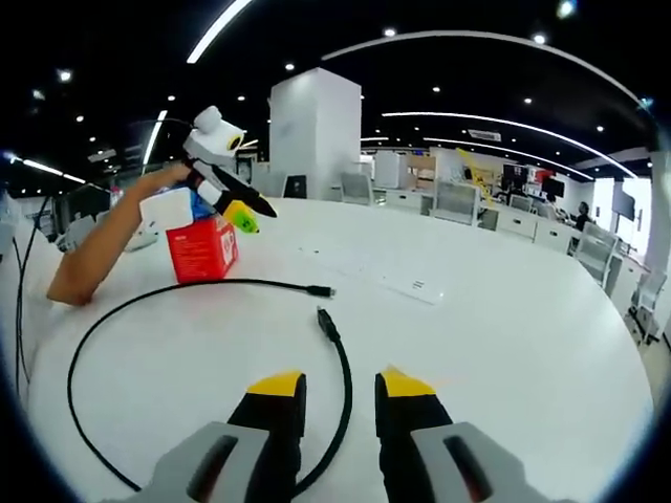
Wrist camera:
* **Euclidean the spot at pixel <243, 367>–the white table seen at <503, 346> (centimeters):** 25
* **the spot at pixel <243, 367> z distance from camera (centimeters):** 16
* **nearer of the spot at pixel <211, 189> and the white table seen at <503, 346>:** white table seen at <503, 346>
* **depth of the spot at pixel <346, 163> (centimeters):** 295
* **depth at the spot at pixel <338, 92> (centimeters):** 246
